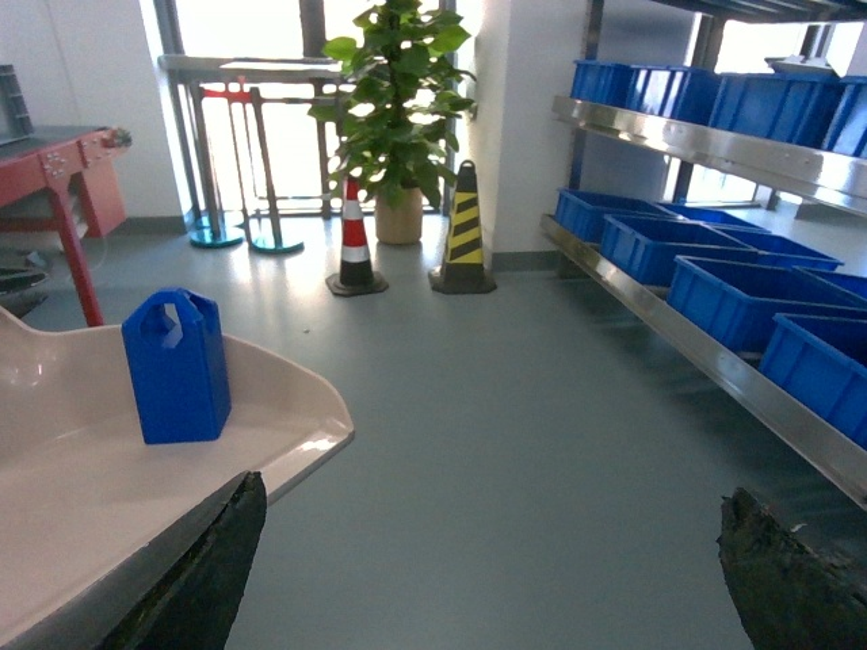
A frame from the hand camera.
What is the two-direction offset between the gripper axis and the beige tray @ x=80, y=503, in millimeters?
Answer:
That's 206 mm left and 150 mm down.
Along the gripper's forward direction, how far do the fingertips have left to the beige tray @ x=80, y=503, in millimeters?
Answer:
It's 123 mm.
